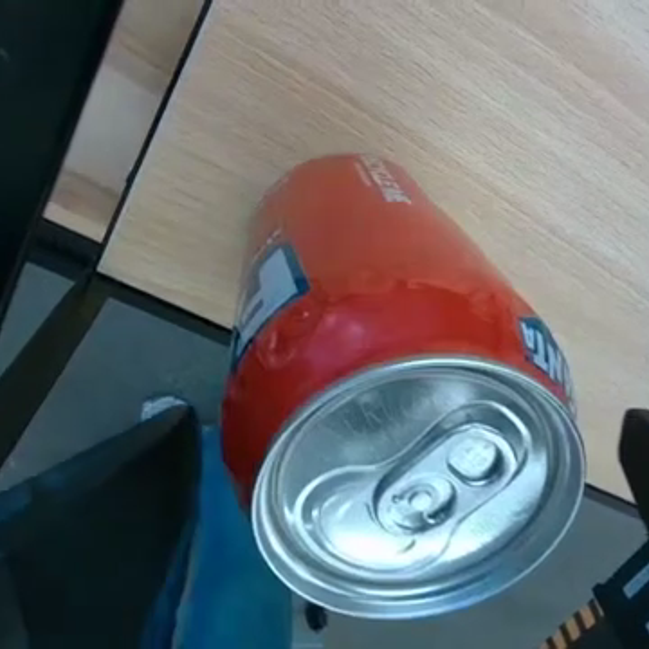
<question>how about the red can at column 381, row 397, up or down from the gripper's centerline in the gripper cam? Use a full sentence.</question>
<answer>In image space, the end effector points at the red can at column 381, row 397 after moving up.</answer>
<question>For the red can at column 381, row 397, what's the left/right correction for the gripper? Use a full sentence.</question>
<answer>Lining my fingers up with the red can at column 381, row 397 takes a sideways move of 0.3 inches left.</answer>
